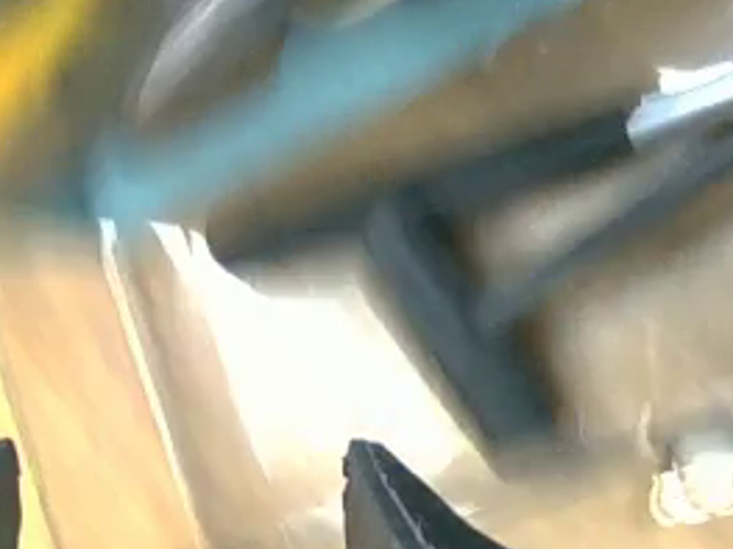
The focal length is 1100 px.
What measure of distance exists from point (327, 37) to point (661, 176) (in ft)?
0.363

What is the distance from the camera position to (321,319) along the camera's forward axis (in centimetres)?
33.2

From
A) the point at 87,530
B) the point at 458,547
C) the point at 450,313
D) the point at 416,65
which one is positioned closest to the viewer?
the point at 458,547

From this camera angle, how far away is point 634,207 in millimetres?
296

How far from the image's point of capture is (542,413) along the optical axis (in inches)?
11.91

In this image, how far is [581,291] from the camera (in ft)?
1.007

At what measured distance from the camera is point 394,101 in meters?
0.328

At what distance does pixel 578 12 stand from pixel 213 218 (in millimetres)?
124

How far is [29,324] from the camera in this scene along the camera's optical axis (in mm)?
368

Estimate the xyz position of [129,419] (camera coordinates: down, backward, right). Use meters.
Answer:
(0.048, -0.352, -0.078)

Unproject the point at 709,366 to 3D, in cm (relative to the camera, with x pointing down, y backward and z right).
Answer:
(2.4, -29.5, 8.8)

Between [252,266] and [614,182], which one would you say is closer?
[614,182]

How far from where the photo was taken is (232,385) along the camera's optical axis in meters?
0.340

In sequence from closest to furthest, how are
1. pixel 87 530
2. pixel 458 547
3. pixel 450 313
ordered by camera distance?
pixel 458 547 → pixel 450 313 → pixel 87 530

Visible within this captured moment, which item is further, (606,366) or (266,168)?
(266,168)

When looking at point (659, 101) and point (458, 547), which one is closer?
point (458, 547)

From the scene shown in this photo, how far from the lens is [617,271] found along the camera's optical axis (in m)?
0.304

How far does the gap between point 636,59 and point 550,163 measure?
0.115ft

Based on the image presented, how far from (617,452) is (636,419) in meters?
0.010

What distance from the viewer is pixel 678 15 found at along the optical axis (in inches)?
11.95

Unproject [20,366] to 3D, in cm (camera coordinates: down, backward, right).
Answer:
(3.2, -36.8, -12.0)

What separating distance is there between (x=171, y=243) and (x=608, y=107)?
0.140m

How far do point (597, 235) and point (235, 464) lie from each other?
0.128 metres
